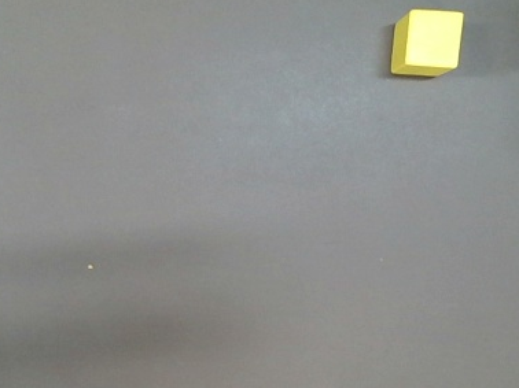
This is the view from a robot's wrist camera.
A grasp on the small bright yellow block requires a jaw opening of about six centimetres.
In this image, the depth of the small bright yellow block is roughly forty-nine centimetres.
